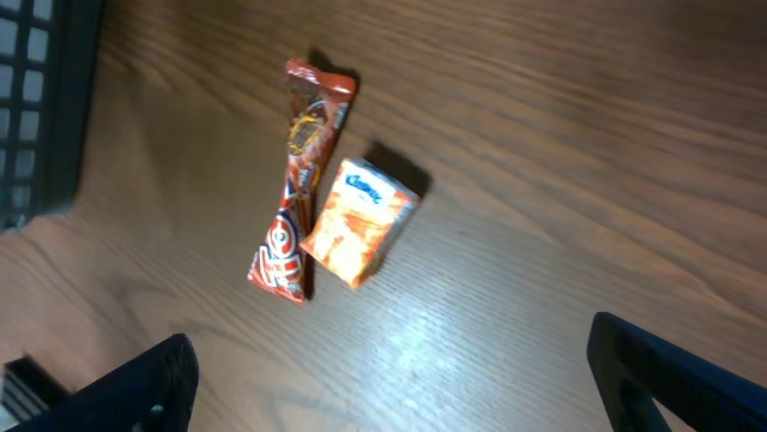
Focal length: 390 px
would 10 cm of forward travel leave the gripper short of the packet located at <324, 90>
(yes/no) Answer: yes
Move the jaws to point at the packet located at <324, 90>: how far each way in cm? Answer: left: 4.0 cm / up: 3.7 cm
